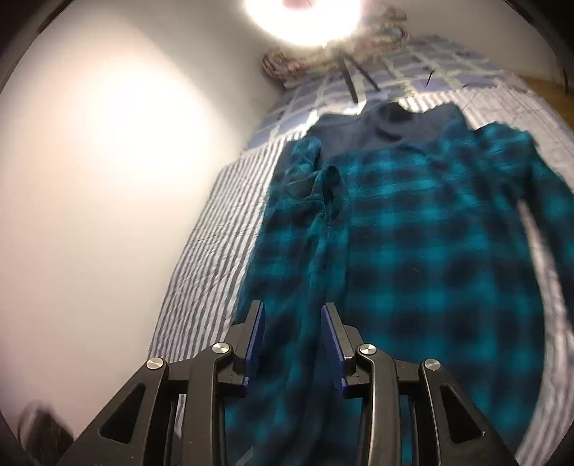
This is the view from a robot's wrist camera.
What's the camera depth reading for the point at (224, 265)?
41.8 centimeters.
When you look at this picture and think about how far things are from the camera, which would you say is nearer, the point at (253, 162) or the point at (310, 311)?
The point at (310, 311).
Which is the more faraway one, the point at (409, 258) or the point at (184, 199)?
The point at (184, 199).
